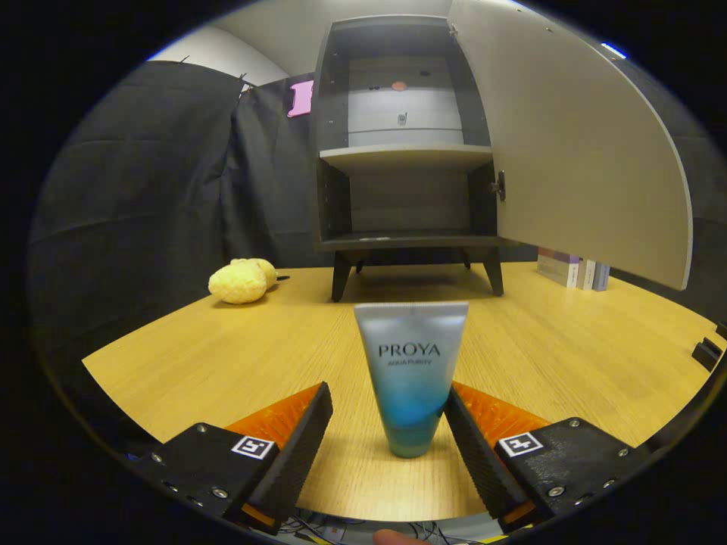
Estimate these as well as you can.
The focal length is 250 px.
Judging from the image, how far is the spot at (218, 139) from the spot at (310, 166)?
(1) 41.6 cm
(2) 60.8 cm
(3) 88.9 cm
3
The spot at (391, 421) and the spot at (220, 347): distance?
(1) 30.3 cm
(2) 58.8 cm
1
What distance is there between the spot at (279, 415) and the spot at (348, 154)?
(1) 15.7 cm
(2) 45.2 cm
(3) 26.7 cm
(4) 9.3 cm
2
Compared with the spot at (391, 421), is the spot at (300, 256) farther from the camera?
(1) Yes
(2) No
1
between the spot at (220, 347) and the spot at (279, 415) which is further from camera
(1) the spot at (220, 347)
(2) the spot at (279, 415)
1
Tell me the distance from the viewpoint to the spot at (348, 154).
(1) 40.9 cm
(2) 13.3 cm
(3) 23.3 cm
(4) 71.7 cm
1
